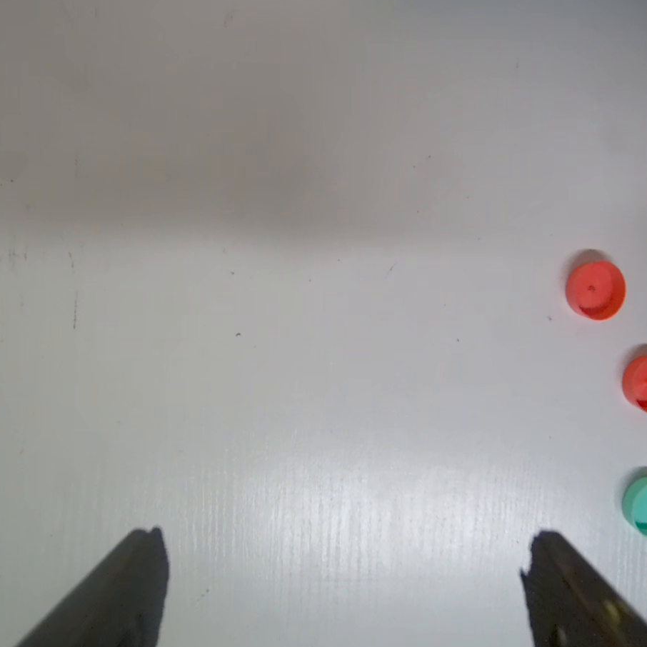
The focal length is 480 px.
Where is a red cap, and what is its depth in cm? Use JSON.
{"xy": [593, 281], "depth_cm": 23.1}
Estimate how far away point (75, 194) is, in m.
0.20
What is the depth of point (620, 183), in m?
0.23
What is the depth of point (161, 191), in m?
0.21
